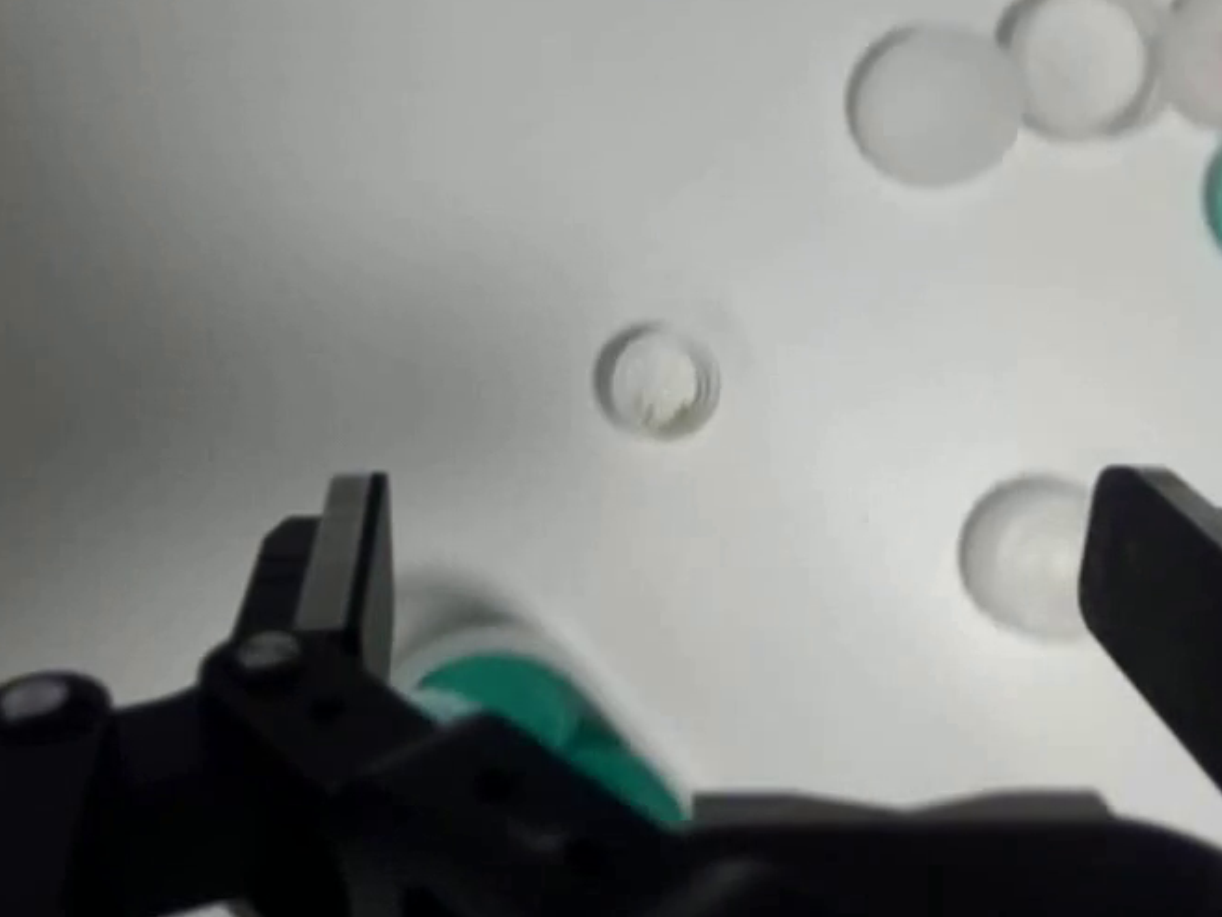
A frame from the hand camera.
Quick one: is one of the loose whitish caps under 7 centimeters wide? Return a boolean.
true
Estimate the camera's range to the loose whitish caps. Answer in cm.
32.3 centimeters
